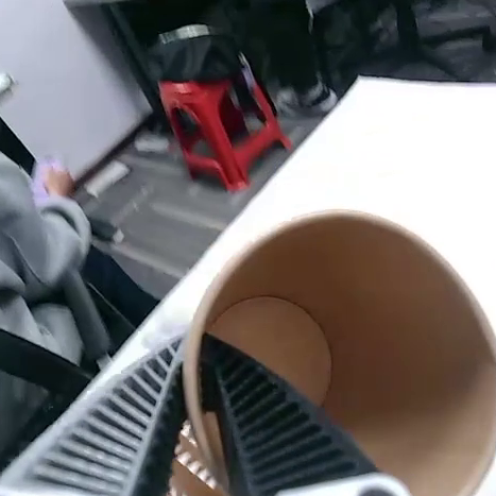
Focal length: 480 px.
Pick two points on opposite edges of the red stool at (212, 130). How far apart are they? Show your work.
Physical span ≈ 40.0 cm
Edge pixels: (179, 144), (271, 108)
Span in the image = sqrt((271 - 179)^2 + (144 - 108)^2) = 99 px
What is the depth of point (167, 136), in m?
2.324
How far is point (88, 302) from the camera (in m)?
0.781
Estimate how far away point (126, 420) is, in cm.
9.6
